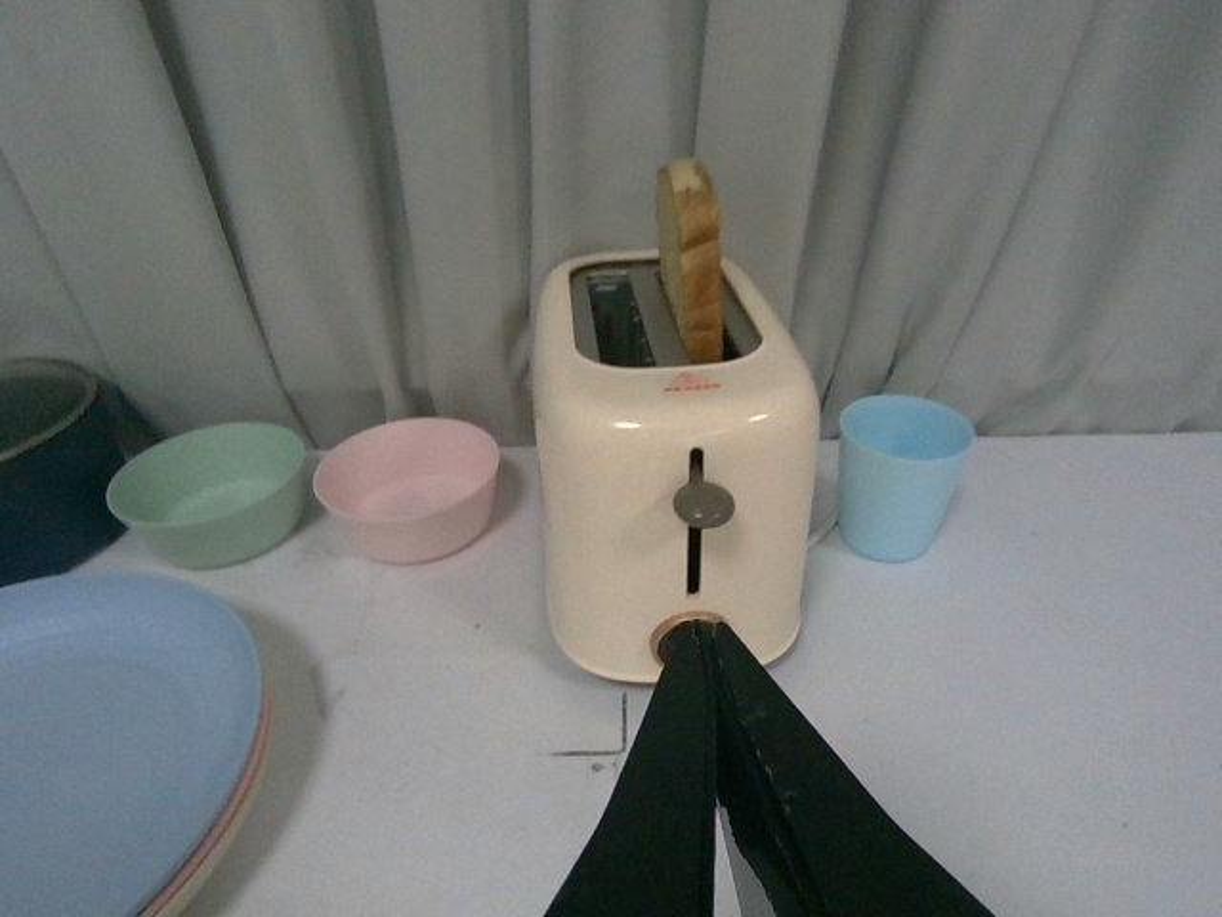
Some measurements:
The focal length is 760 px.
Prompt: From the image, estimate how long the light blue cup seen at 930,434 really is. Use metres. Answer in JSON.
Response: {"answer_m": 0.103}

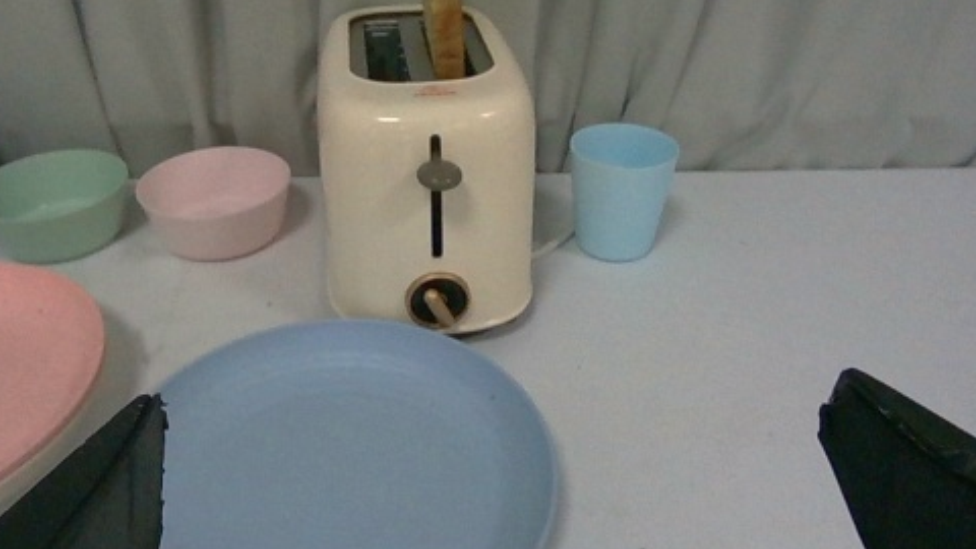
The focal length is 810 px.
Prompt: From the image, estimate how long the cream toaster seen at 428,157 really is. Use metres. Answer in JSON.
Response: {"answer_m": 0.200}

